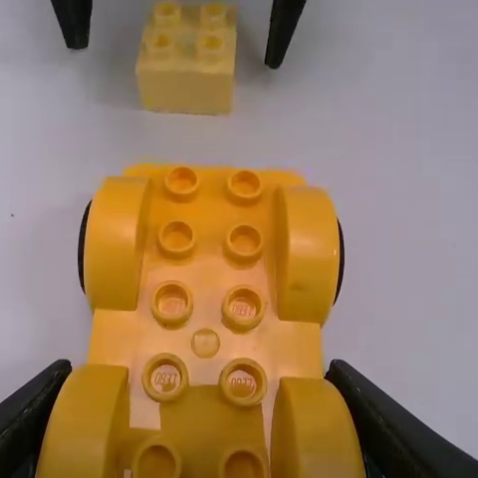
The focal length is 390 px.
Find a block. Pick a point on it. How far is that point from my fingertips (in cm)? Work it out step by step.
Where the fingertips would meet: pixel (195, 383), depth: about 9.5 cm
Block: pixel (185, 85), depth: about 12.8 cm
Forward = object depth - fingertip depth = 12.8 - 9.5 = 3.3 cm
Right of the fingertips: about -0.3 cm
Down from the fingertips: about -8.6 cm
Distance = sqrt(forward^2 + right^2 + down^2) = sqrt(3.3^2 + (-0.3)^2 + (-8.6)^2) = 9.2 cm
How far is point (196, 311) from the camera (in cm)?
8.6
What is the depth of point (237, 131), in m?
0.14
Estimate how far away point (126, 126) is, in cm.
13.6
